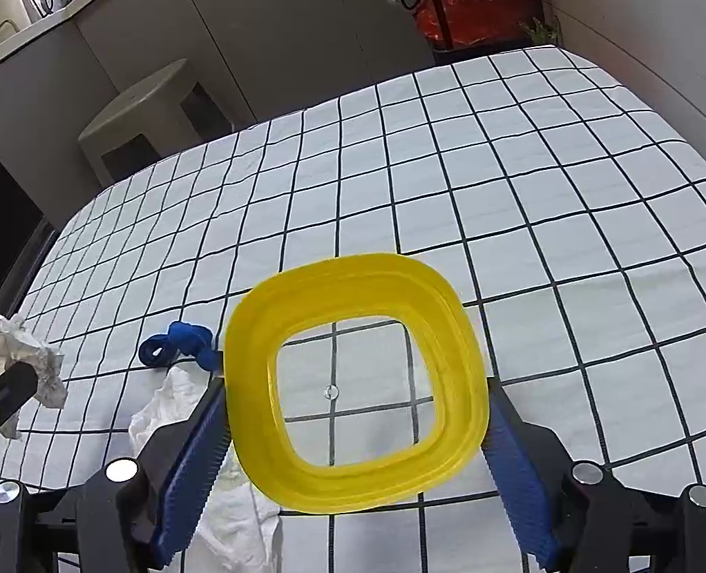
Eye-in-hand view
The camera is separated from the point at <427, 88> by 362 millimetres.
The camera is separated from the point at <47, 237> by 760 millimetres.
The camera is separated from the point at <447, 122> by 321 millimetres.
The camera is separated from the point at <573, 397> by 159 millimetres.
